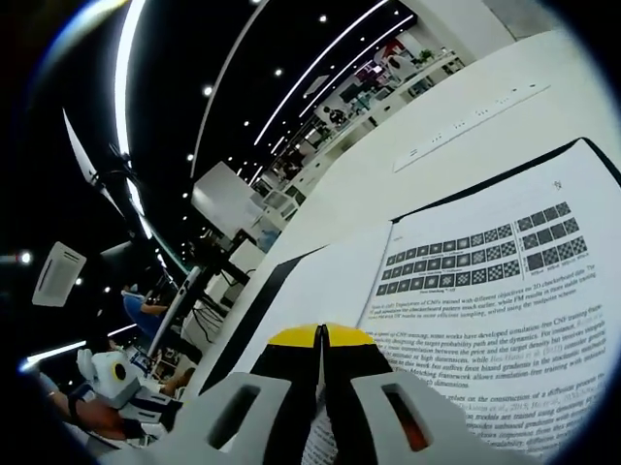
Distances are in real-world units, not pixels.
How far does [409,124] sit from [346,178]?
22.2 cm

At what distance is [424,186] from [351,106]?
18.580ft

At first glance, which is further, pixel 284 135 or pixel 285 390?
pixel 284 135

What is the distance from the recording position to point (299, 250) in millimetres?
388

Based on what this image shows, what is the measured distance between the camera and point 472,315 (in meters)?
0.071

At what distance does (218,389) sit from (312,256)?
0.261 meters

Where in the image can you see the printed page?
(504, 290)

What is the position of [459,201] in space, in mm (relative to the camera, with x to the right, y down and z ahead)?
(110, -27, 130)

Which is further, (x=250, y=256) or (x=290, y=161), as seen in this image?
(x=290, y=161)

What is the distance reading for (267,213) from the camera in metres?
3.460

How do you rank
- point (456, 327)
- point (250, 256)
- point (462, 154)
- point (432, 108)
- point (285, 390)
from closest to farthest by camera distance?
1. point (285, 390)
2. point (456, 327)
3. point (462, 154)
4. point (432, 108)
5. point (250, 256)

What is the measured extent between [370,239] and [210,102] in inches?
131.77

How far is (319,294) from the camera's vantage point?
208 mm

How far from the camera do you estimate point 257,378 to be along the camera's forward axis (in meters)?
0.055

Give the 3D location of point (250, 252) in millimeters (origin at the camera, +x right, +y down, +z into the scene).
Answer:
(-626, 141, 1847)

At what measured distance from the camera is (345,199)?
1.280 feet

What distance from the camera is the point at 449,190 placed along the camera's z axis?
0.514 feet

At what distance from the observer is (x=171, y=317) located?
1.125 ft
